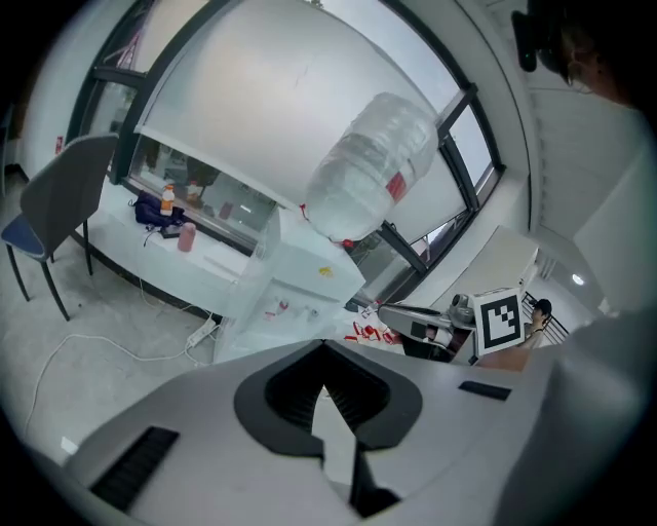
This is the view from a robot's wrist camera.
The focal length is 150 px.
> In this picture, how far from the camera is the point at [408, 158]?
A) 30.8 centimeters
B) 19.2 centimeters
A) 30.8 centimeters
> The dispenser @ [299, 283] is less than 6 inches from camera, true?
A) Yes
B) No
B) No
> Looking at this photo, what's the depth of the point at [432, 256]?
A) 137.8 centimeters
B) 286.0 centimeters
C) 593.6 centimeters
A) 137.8 centimeters
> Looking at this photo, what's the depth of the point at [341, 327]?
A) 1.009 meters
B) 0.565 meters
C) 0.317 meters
A) 1.009 meters
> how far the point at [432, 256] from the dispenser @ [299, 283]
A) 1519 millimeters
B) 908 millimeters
A) 1519 millimeters
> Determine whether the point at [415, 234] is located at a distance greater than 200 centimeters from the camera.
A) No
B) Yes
A) No
